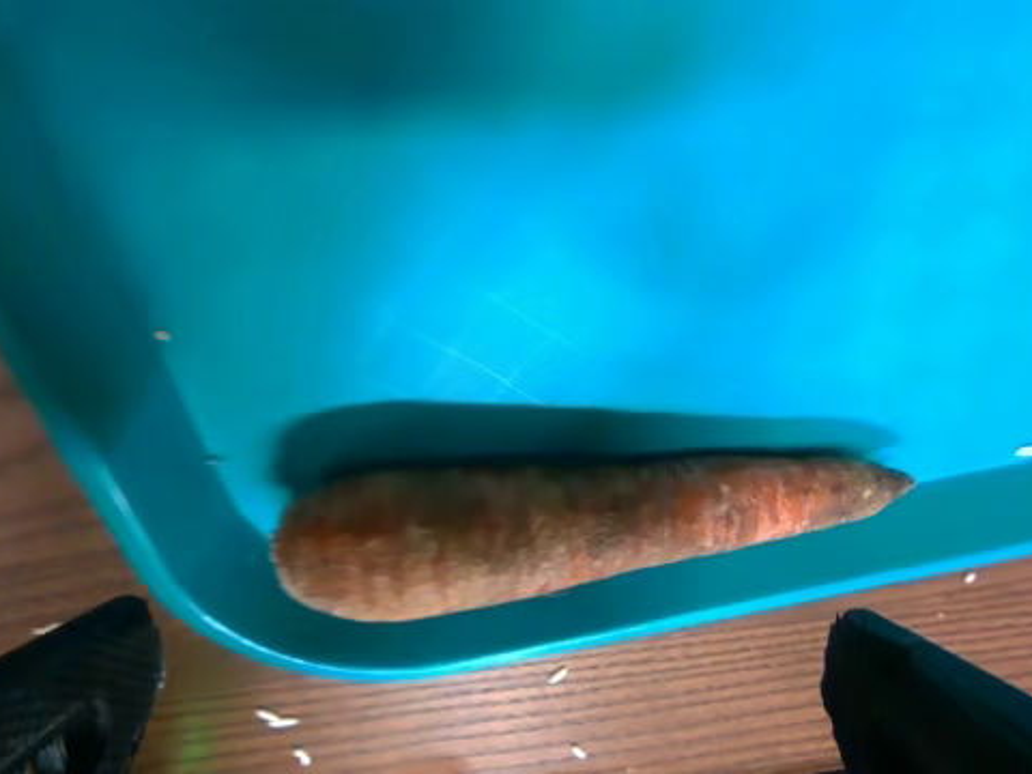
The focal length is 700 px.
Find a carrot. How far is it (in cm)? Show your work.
Location: (581, 527)
Edge pixels: (271, 549), (845, 524)
Size in pixels = √((845 - 271)² + (549 - 524)²) = 575 px
Actual size ≈ 11.2 cm
Depth = focal length · actual size / size in pixels = 700 · 11.2 / 575 = 13.6 cm
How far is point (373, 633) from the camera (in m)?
0.147
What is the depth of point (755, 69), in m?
0.104
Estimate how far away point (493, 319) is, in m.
0.122
